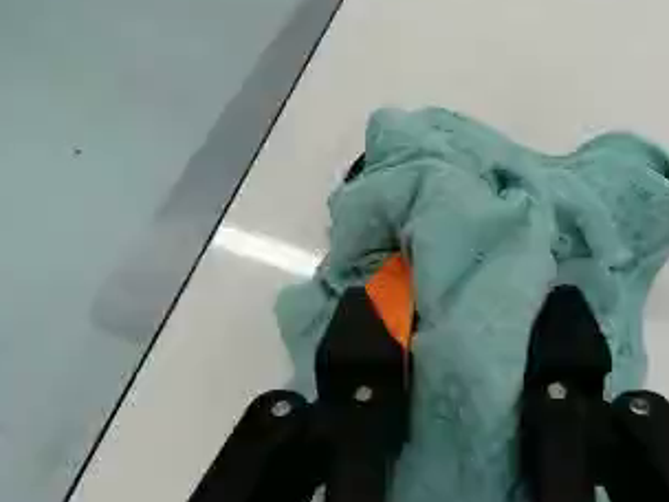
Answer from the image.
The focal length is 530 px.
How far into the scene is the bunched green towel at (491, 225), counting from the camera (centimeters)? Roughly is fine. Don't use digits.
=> Sixteen centimetres.
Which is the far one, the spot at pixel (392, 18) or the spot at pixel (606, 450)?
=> The spot at pixel (392, 18).
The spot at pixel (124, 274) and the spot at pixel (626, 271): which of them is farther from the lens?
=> The spot at pixel (124, 274).
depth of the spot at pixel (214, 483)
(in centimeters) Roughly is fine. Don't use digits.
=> Twelve centimetres.
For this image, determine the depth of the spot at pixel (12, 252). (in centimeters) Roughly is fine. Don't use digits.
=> One hundred twenty-seven centimetres.
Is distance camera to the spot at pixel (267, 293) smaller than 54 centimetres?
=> Yes.
